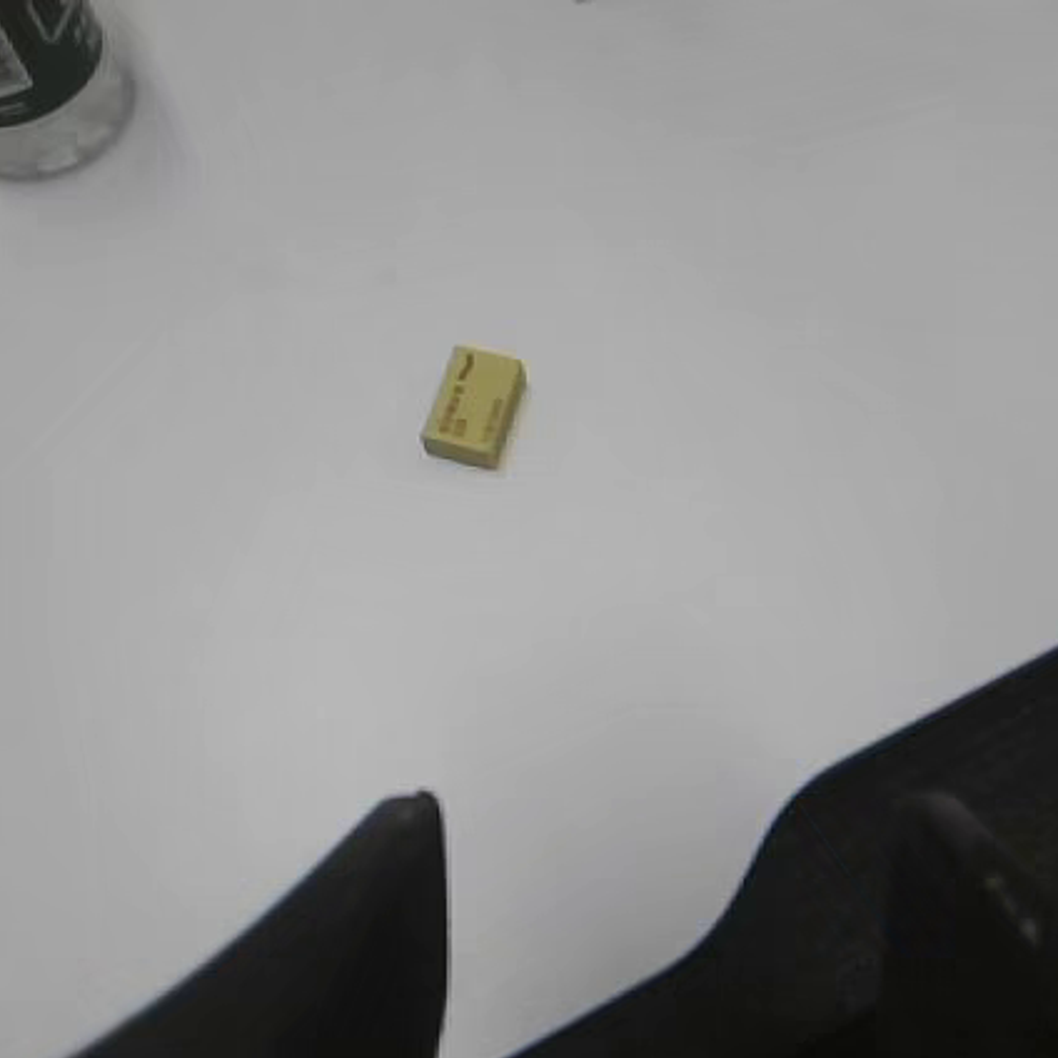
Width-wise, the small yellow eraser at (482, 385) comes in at 2.2 centimeters.
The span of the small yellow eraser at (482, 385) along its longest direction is 3.5 centimeters.
